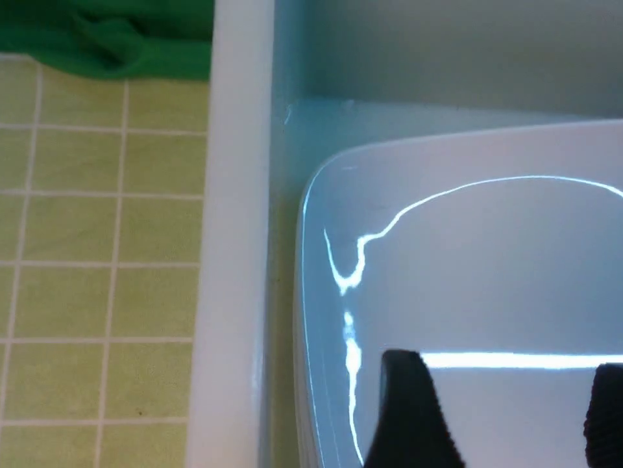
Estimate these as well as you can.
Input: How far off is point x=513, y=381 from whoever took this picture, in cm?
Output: 27.3
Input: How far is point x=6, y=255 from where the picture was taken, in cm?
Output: 30.2
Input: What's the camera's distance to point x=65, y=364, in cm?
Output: 29.0
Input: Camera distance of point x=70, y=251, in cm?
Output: 30.7
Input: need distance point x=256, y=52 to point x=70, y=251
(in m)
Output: 0.180
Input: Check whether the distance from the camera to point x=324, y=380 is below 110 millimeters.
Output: No
